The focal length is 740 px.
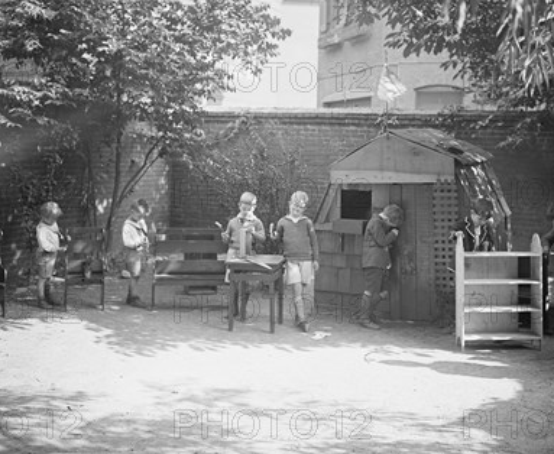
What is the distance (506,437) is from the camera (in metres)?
6.13

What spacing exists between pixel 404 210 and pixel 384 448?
520 centimetres

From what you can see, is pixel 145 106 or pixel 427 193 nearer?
pixel 427 193

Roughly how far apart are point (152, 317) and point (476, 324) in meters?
4.56

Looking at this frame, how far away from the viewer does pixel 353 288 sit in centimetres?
1140

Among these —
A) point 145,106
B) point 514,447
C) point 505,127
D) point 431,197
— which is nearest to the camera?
point 514,447

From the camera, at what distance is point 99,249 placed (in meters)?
11.8

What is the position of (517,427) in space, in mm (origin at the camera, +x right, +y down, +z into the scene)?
(2055, 1711, 6365)

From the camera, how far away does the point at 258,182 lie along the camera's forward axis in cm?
1636

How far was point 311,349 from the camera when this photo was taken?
30.0 ft

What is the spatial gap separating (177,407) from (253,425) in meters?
0.88

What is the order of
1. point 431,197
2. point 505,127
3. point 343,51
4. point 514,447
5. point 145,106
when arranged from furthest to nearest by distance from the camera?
point 343,51, point 505,127, point 145,106, point 431,197, point 514,447

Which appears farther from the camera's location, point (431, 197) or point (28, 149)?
point (28, 149)

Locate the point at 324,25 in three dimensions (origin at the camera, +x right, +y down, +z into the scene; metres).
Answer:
(1.57, -6.65, 24.09)

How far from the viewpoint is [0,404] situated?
687 cm

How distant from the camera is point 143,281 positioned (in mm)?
13819

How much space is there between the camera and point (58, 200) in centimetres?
1350

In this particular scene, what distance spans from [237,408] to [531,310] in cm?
415

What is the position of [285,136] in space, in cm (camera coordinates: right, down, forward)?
(20, -203, 1662)

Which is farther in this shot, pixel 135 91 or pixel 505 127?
pixel 505 127

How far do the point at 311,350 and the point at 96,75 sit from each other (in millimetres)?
6007

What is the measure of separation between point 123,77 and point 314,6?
20776 millimetres

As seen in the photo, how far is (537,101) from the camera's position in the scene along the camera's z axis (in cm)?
1275
